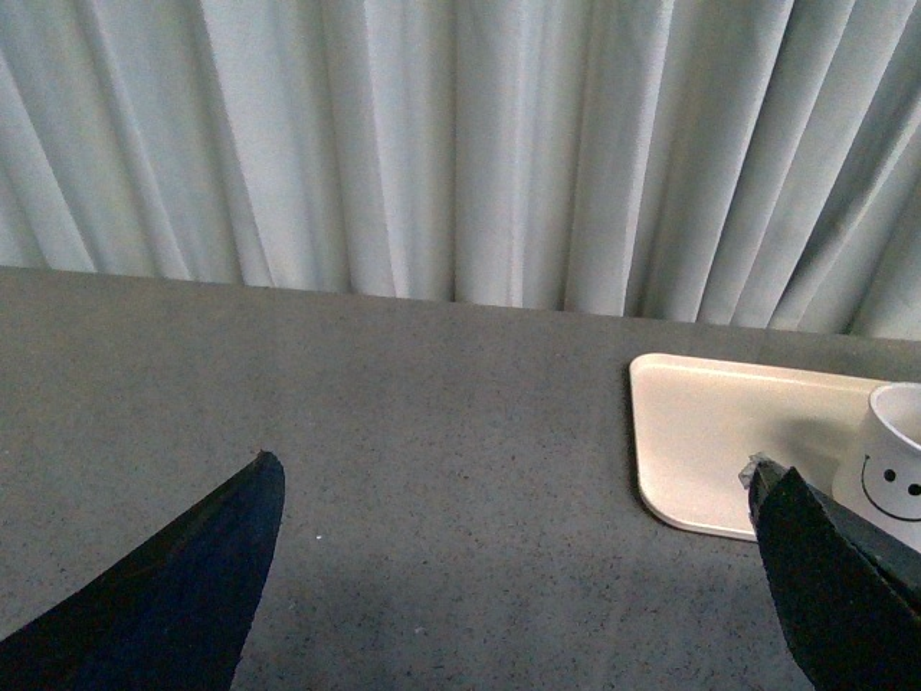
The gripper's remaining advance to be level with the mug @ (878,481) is 0.20 m.
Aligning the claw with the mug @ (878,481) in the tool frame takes 0.27 m right and 0.19 m down.
